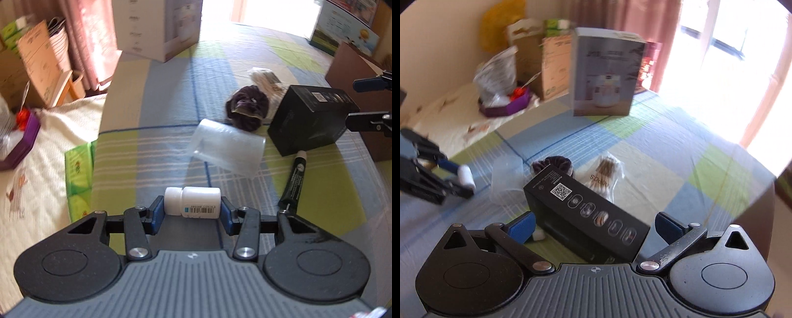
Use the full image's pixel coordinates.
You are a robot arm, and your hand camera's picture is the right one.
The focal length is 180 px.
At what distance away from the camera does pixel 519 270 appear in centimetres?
5.2

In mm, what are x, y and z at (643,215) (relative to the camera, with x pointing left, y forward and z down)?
(-69, 246, 64)

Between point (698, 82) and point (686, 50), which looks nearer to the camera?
point (686, 50)

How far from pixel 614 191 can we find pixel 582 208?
0.367 feet

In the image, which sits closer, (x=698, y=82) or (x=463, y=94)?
(x=463, y=94)

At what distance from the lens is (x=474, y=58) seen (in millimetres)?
1023

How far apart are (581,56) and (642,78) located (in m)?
0.233

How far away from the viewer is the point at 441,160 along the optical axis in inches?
8.10

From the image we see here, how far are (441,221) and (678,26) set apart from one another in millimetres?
1439

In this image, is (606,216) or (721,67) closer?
(606,216)

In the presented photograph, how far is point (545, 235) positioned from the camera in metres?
0.212

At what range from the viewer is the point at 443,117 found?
2.643 feet

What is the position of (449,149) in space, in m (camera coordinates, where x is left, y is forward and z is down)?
(0.667, 0.642, -0.094)

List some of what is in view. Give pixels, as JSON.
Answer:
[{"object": "sunlit glass door", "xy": [718, 48]}]

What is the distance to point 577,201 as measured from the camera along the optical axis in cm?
16.7

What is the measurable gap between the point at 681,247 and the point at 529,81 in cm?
105.4

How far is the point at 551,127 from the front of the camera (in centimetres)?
35.0

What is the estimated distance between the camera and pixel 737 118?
3.635ft
